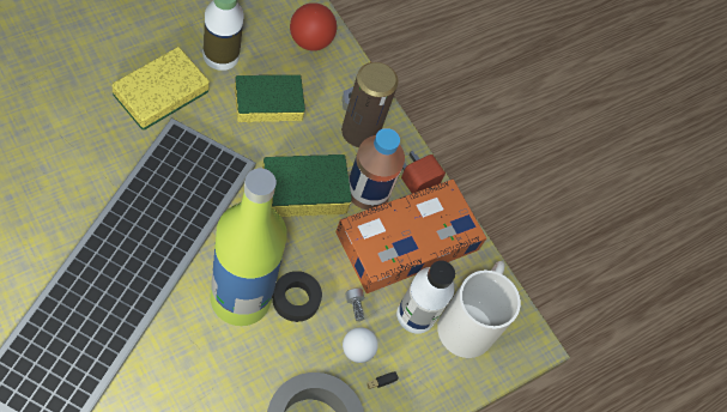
Operator: Less than 3 feet from the camera: is that where the bottle seen at (426,297) is?
Robot: no
Operator: Tell me the distance from the viewpoint to pixel (332,254).
Robot: roughly 4.1 feet
Operator: Let me know the depth of pixel (78,340).
Robot: roughly 3.7 feet
Operator: please estimate depth for the sponge seen at (309,185)
Robot: roughly 4.1 feet
Operator: How far is the charger seen at (422,173) from me, looking through this camera?
Robot: roughly 4.2 feet
Operator: Give me the depth of pixel (429,162).
Robot: roughly 4.3 feet
